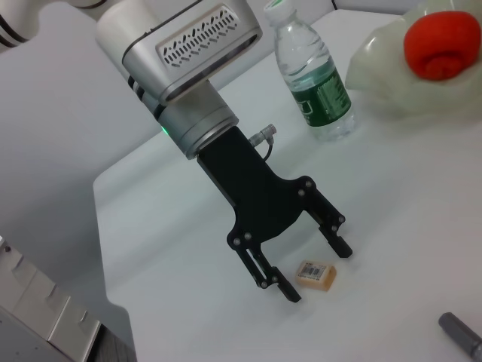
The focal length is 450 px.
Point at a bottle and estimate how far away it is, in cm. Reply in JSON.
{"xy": [310, 78], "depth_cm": 52.6}
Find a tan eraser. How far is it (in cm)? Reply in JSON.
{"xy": [315, 274], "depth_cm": 40.3}
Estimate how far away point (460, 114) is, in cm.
49.1
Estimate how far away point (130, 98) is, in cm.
89.2
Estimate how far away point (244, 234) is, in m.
0.368
